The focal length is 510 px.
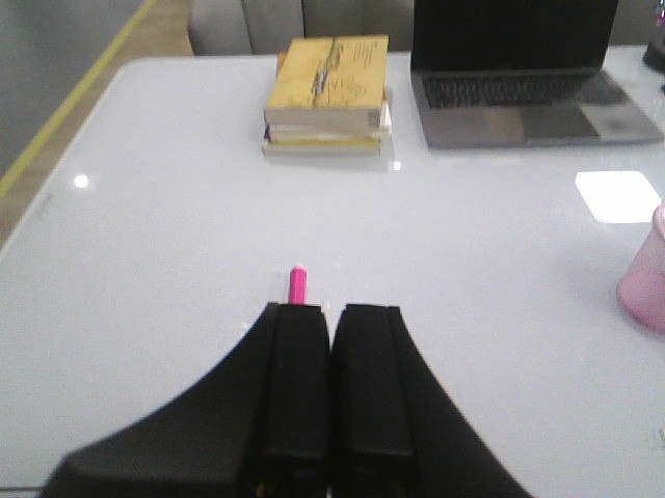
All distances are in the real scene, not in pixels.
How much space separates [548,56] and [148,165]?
1.971ft

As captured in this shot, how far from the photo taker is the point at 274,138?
0.638 m

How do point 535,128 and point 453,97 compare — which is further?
point 453,97

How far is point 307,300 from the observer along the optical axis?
48.0cm

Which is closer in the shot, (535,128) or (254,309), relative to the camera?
(254,309)

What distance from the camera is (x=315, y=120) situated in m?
0.622

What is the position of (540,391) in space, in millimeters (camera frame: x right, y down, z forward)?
(165, 130, 410)

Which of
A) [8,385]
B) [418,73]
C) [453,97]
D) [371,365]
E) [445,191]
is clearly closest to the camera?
[371,365]

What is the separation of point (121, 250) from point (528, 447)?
1.369 ft

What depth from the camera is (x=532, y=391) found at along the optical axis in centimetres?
41.0

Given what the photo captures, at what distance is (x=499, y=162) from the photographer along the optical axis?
0.630 meters

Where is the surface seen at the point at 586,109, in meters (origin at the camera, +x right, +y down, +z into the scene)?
(0.344, -0.161, 0.702)

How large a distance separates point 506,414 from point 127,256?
0.385 meters

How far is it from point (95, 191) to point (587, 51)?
0.720 meters

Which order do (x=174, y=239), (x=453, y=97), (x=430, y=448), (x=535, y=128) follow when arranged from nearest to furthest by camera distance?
1. (x=430, y=448)
2. (x=174, y=239)
3. (x=535, y=128)
4. (x=453, y=97)

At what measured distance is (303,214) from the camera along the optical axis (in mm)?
568

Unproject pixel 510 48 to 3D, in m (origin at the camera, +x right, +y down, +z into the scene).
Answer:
(0.265, -0.269, 0.771)

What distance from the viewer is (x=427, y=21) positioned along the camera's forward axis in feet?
2.432

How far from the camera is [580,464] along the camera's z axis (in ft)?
1.208

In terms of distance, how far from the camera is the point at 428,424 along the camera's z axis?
79mm

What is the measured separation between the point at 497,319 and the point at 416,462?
1.362ft

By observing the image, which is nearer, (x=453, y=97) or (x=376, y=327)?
(x=376, y=327)

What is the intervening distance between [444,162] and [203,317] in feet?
1.132
